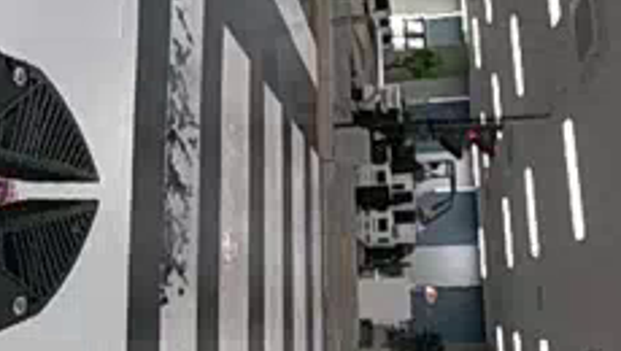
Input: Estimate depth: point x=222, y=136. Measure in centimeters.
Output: 332.6 cm
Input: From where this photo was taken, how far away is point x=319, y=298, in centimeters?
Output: 625.2 cm
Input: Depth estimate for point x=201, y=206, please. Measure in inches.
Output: 115.4 in
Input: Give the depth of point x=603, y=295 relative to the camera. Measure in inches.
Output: 215.9 in
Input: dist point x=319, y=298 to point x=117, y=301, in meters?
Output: 5.797 m
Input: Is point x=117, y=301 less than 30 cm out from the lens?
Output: No
